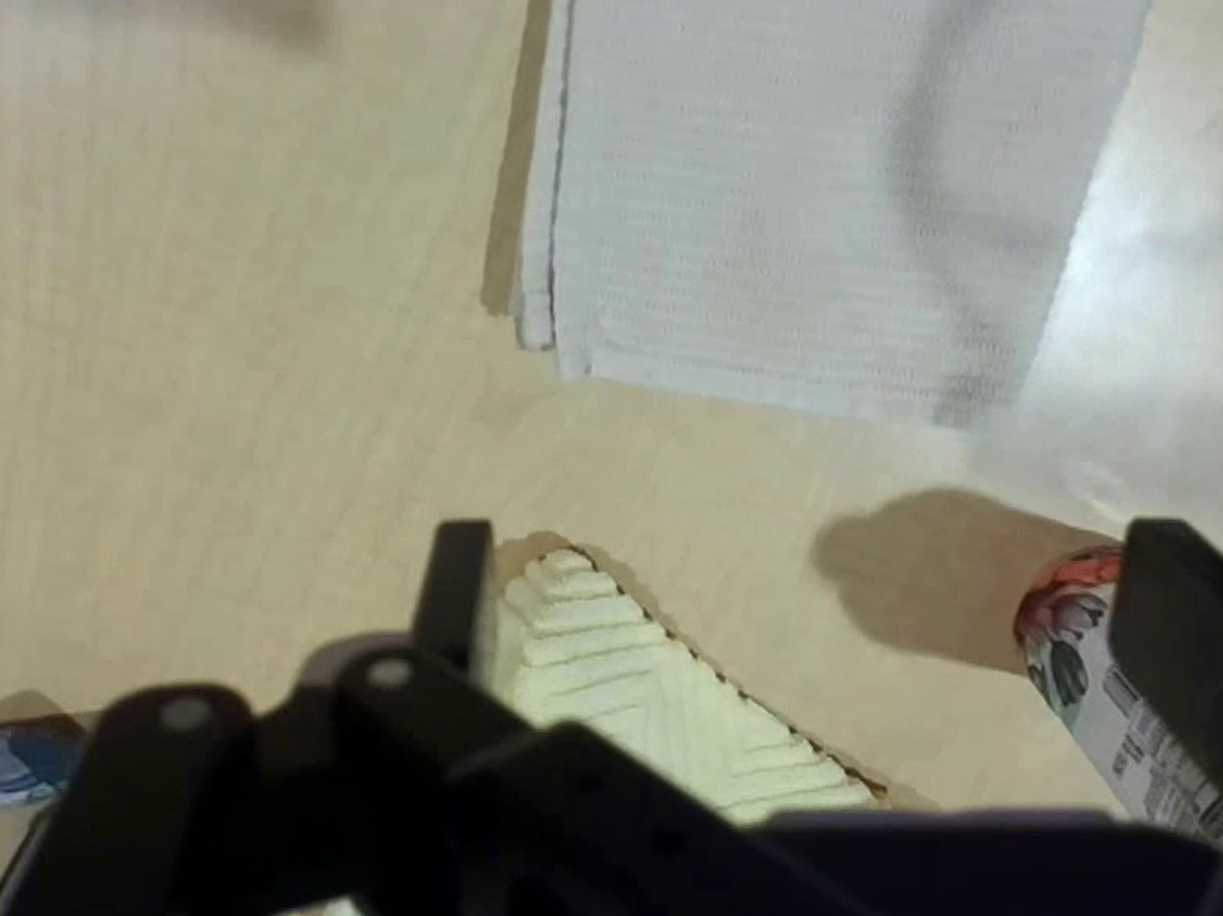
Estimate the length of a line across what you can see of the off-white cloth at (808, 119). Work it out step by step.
True size ≈ 18.2 cm
Edge pixels: (546, 80), (1094, 163)
Size in pixels = √((1094 - 546)² + (163 - 80)²) = 554 px
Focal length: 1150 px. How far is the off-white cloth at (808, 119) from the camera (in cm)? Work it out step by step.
Depth = focal length × true size / size in pixels = 1150 × 18.2 / 554 = 37.8 cm
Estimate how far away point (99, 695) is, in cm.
44.0
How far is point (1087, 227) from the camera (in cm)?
39.4
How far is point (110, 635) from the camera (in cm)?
43.2
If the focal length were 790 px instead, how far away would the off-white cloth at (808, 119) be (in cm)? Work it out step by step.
Depth = focal length × true size / size in pixels = 790 × 18.2 / 554 = 26.0 cm
